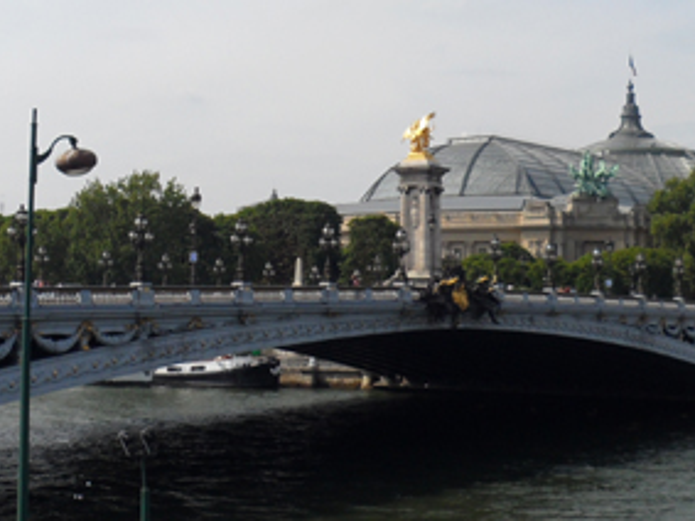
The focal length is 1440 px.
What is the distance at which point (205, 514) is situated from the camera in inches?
1269

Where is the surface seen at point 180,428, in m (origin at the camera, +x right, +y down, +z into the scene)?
(-5.82, 5.86, 49.83)

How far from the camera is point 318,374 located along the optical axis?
7179 cm

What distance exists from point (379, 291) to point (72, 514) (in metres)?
14.2

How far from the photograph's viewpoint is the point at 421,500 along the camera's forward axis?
3495cm

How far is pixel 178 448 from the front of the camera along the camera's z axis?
144 feet

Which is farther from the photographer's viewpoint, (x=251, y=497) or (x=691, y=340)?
(x=691, y=340)

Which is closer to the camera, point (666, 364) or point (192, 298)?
point (192, 298)

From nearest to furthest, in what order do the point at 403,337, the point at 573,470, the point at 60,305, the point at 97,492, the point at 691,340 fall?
the point at 60,305, the point at 97,492, the point at 573,470, the point at 403,337, the point at 691,340

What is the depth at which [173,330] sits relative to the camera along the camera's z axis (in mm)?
32506

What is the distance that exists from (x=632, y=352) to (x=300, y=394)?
17554 millimetres

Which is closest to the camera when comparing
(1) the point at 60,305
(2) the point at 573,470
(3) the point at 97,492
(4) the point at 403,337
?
(1) the point at 60,305

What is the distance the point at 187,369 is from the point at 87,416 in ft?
58.6

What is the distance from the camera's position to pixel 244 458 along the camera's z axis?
4193 centimetres

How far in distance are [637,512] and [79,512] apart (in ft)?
42.4

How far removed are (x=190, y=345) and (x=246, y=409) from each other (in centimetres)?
2576

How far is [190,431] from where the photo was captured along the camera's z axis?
49.1m

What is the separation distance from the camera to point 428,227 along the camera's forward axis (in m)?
70.6

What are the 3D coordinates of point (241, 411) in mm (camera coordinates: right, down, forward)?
(-4213, 6014, 57099)

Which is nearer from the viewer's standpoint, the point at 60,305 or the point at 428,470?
the point at 60,305

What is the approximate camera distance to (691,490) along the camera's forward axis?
37606 millimetres

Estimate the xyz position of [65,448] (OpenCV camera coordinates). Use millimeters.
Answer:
(-8492, 5652, 42813)

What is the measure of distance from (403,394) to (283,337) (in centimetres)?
3192
